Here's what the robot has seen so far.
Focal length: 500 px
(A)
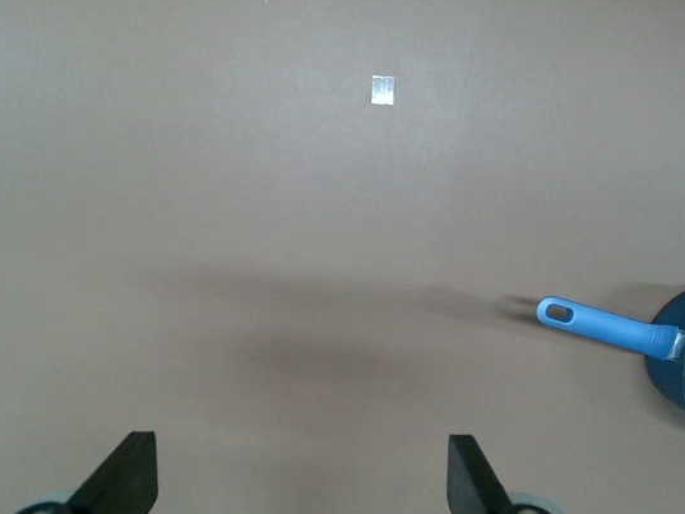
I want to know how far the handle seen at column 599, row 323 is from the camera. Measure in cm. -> 48.8 cm
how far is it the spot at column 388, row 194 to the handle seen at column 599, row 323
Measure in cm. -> 25.6 cm
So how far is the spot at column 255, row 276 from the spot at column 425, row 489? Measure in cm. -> 34.5 cm
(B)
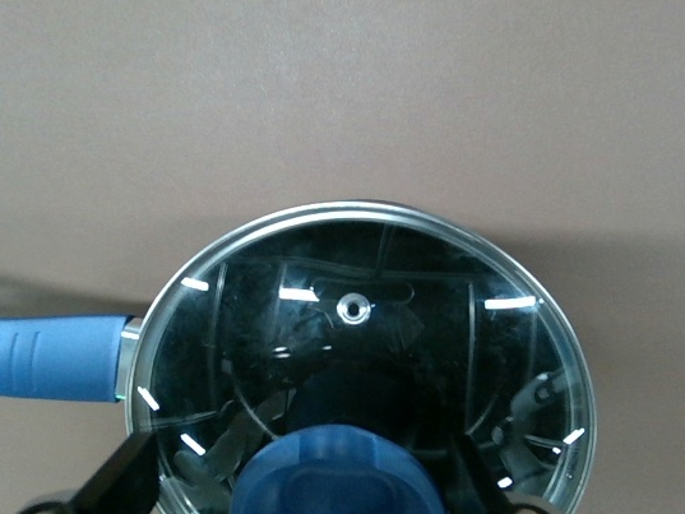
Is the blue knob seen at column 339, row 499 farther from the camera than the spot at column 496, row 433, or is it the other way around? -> the spot at column 496, row 433
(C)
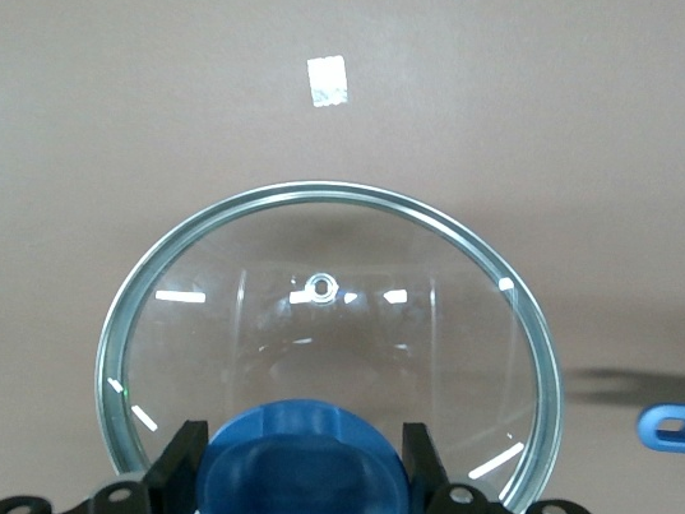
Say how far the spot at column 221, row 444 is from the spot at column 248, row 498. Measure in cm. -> 1.6 cm
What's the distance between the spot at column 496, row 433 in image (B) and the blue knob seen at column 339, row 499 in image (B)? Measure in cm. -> 6.6 cm
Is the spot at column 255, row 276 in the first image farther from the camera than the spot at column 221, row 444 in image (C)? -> yes
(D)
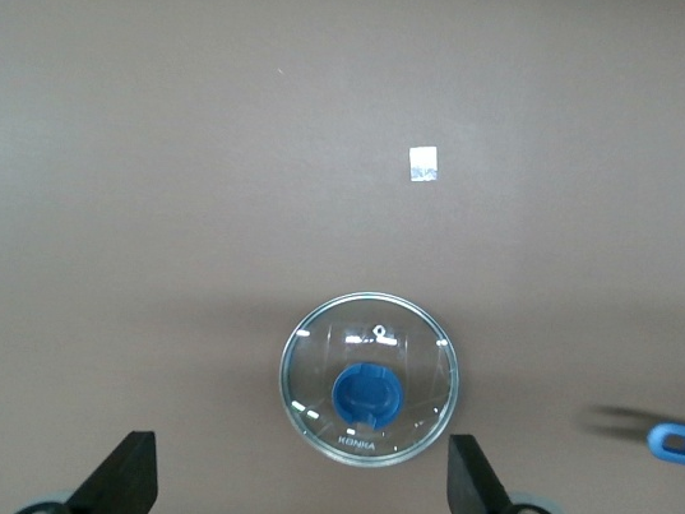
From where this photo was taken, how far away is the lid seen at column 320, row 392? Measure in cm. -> 48.1 cm
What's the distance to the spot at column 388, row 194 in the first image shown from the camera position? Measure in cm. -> 56.6 cm
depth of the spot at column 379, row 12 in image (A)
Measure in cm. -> 53.3 cm
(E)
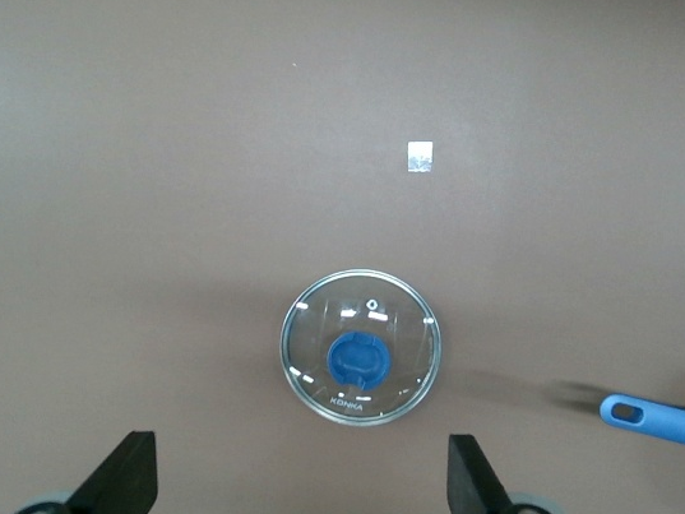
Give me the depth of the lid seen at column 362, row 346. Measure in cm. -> 50.4 cm
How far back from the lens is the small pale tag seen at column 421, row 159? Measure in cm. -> 50.9 cm
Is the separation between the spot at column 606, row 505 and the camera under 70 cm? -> yes
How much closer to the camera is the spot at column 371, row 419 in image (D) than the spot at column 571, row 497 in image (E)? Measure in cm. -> 8.8 cm
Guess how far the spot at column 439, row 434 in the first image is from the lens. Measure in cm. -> 61.3 cm
